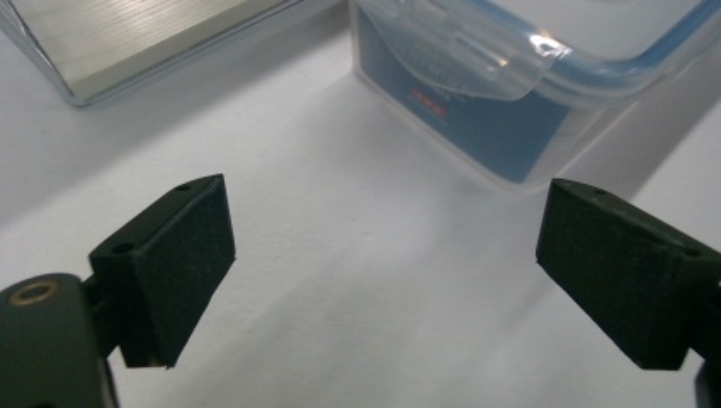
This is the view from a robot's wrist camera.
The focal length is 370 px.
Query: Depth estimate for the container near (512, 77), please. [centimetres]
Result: 10.8
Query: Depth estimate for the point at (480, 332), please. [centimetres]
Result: 12.7
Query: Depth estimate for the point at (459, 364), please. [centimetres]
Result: 12.2
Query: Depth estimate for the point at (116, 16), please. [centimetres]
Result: 19.5
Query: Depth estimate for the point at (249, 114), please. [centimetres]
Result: 17.8
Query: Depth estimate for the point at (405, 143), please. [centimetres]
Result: 16.9
